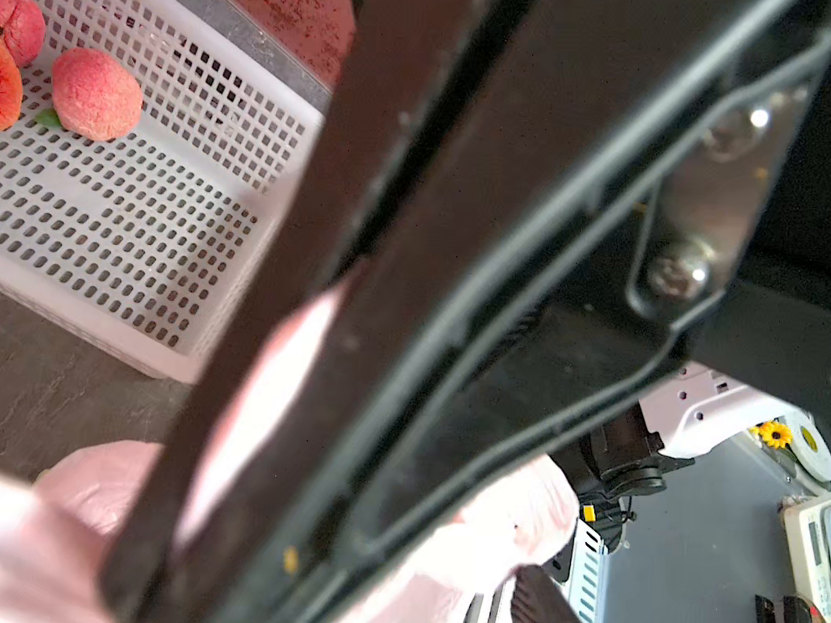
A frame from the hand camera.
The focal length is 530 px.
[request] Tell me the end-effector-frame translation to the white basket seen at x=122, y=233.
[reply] 221 millimetres to the left / 64 millimetres down / 339 millimetres forward.
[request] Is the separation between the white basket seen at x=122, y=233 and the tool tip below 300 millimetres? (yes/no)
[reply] No.
